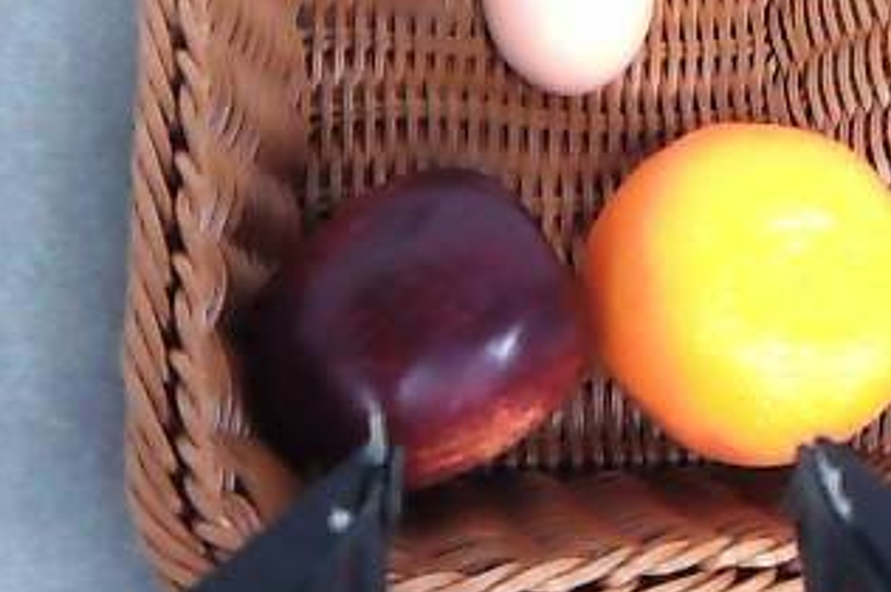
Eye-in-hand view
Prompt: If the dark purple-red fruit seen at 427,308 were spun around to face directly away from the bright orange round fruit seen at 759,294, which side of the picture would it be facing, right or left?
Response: left

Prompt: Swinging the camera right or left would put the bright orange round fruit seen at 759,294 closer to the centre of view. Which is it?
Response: right

